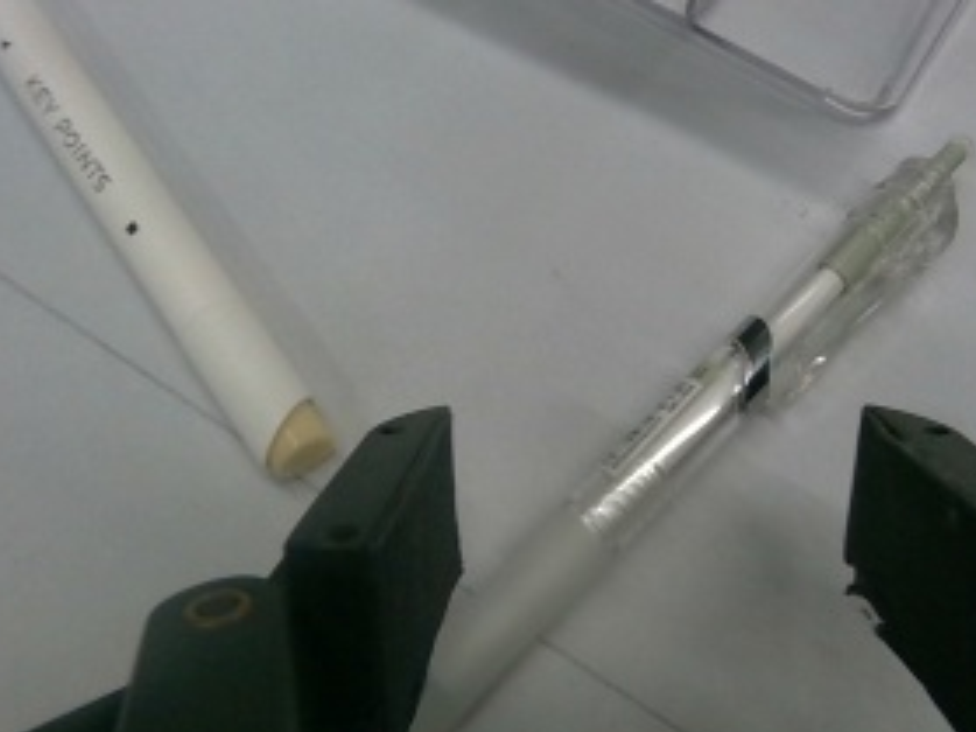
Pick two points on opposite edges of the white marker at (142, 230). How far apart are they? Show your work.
Real size ≈ 1.1 cm
Edge pixels: (118, 247), (176, 208)
Apparent size = sqrt((176 - 118)^2 + (247 - 208)^2) = 70 px
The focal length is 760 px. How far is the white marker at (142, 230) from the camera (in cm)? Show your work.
Depth = focal length * real size / apparent size = 760 * 1.1 / 70 = 11.9 cm
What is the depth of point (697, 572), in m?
0.121
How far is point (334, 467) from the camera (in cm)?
12.5
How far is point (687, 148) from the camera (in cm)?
14.2
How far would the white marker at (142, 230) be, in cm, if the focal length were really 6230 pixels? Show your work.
Depth = focal length * real size / apparent size = 6230 * 1.1 / 70 = 97.9 cm
